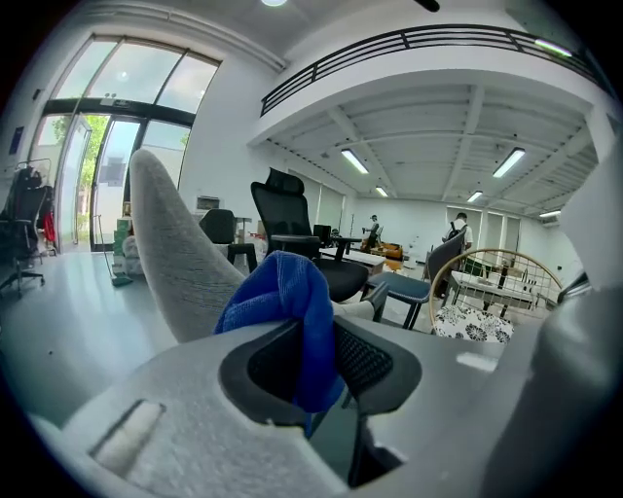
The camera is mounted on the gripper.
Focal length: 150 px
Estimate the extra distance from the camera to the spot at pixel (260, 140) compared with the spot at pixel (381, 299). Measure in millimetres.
about 2250 millimetres
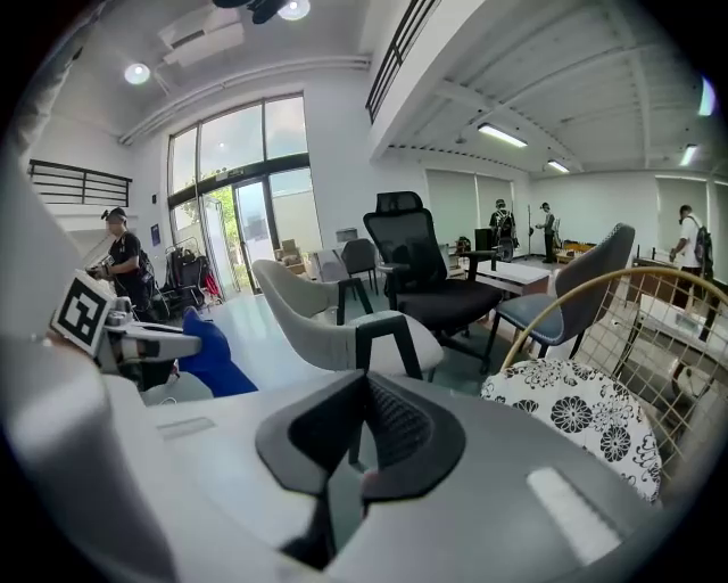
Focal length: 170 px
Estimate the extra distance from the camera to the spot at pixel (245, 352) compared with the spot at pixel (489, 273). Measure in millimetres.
about 314 millimetres
